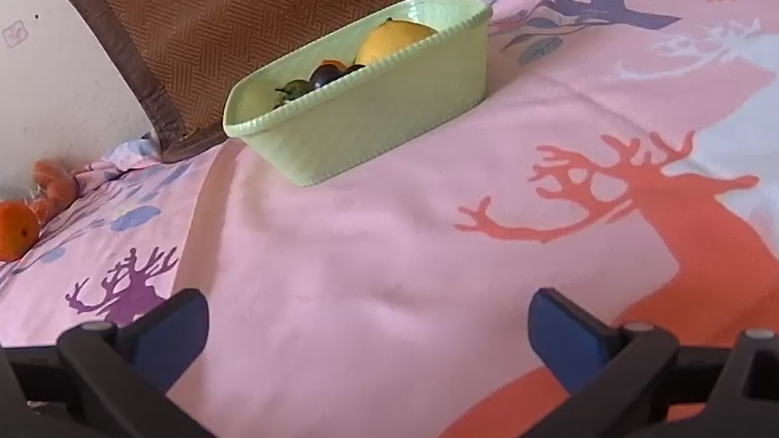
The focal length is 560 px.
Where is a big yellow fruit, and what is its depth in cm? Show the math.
Pixel: (397, 33)
Edge pixels: (357, 53), (418, 23)
Apparent size = sqrt((418 - 357)^2 + (53 - 23)^2) = 68 px
True size ≈ 4.2 cm
Depth = focal length * true size / apparent size = 560 * 4.2 / 68 = 34.6 cm
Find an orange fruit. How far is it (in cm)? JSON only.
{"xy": [7, 228], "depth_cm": 47.0}
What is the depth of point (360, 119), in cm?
30.8
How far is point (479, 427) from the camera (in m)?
0.148
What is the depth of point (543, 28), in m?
0.396
